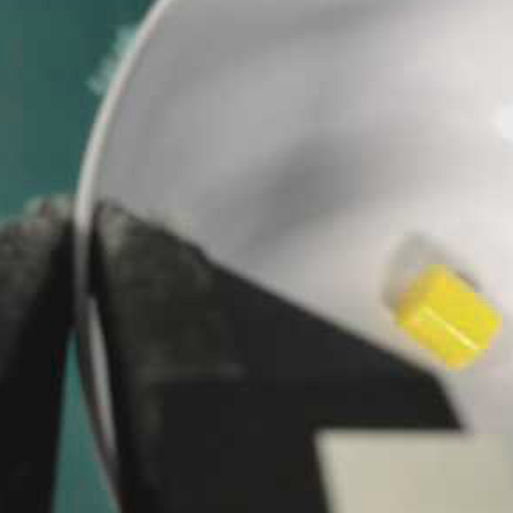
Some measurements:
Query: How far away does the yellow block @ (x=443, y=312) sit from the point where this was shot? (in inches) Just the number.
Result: 7.9
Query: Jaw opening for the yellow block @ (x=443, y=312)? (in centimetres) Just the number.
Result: 1.6
